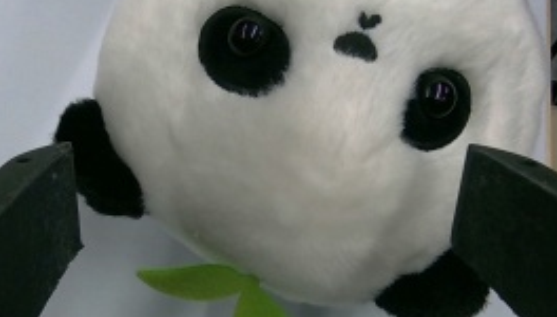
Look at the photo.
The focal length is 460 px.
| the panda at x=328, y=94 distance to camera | 103 mm |
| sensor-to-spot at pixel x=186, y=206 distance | 120 mm |
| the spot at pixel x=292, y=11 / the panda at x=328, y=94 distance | 22 mm |
